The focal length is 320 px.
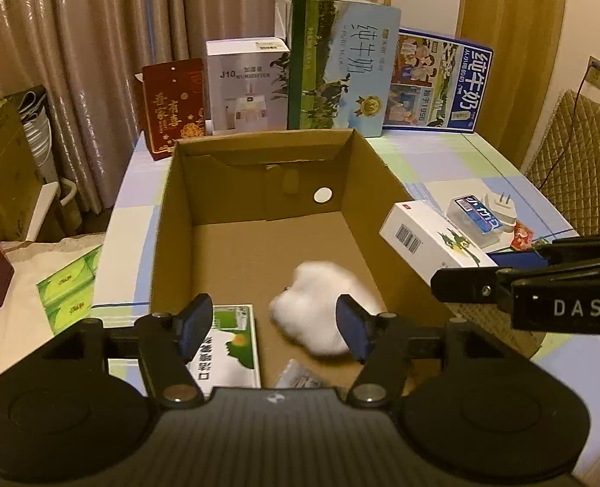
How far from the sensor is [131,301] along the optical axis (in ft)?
1.070

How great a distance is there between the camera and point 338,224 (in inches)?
17.14

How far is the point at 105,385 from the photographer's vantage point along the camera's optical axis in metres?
0.056

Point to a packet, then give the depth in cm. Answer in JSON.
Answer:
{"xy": [301, 374], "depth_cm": 26.7}

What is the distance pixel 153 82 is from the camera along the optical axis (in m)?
0.430

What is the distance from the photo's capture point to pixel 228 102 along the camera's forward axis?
49.6 centimetres

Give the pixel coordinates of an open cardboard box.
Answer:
(180, 207)

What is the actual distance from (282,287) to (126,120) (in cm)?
137.3

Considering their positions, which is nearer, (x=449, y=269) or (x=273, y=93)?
(x=449, y=269)

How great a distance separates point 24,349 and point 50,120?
111.3 centimetres

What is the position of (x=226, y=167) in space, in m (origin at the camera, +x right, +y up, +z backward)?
(-0.085, 0.089, -0.363)

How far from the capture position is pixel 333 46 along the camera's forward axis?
0.469 meters

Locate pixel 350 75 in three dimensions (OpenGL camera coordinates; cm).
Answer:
(9.5, 29.9, -51.8)

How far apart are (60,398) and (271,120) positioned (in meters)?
0.558

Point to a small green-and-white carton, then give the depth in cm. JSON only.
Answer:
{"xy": [236, 346], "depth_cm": 24.8}

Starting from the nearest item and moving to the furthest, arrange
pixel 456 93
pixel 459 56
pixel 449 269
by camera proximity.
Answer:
pixel 449 269 < pixel 459 56 < pixel 456 93

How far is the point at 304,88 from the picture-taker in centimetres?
51.5

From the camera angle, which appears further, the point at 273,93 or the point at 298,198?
the point at 273,93

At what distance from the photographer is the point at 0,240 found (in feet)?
2.245

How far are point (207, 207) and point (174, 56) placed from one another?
114.3 centimetres

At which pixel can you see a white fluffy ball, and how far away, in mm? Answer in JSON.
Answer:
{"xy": [319, 315], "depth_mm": 285}
